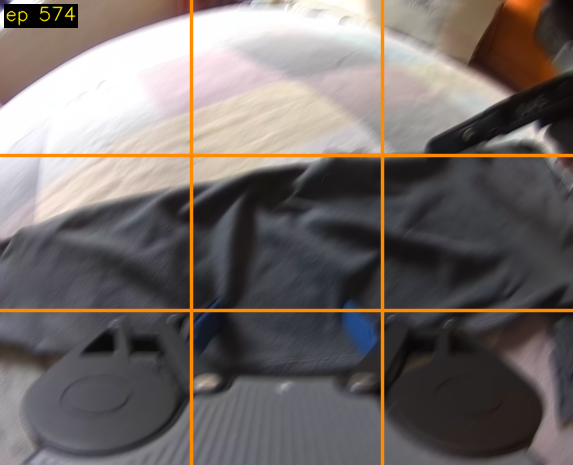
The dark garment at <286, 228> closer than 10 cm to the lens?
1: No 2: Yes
1
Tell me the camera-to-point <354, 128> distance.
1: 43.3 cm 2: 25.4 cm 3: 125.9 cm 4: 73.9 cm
2
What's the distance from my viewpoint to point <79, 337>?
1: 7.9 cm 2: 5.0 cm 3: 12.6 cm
3
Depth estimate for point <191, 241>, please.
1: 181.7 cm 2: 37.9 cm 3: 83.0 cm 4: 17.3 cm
4
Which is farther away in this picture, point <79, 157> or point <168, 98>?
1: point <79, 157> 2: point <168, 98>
2
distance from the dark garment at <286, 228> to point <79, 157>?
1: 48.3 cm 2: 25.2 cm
2
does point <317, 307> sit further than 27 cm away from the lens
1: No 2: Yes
1
